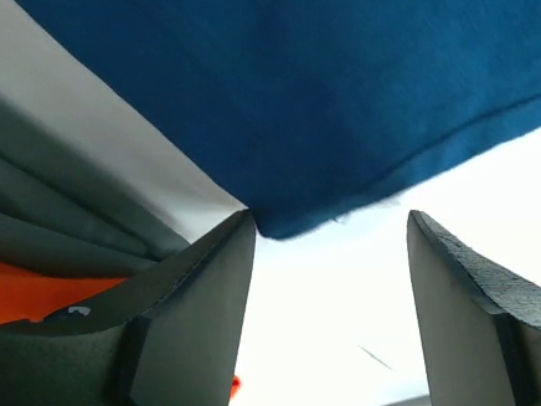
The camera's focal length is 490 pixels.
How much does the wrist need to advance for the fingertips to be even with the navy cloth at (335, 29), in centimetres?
1.2

